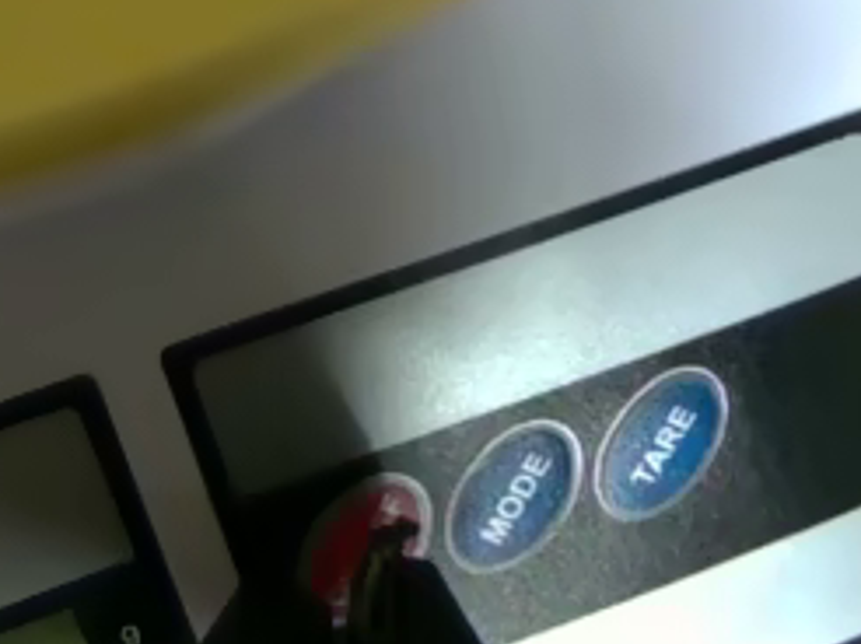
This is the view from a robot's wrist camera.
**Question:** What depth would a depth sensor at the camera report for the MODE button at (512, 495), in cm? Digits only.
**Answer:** 10.1

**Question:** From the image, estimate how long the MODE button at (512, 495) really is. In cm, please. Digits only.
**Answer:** 1.5

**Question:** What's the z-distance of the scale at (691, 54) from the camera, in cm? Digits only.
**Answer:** 9.6

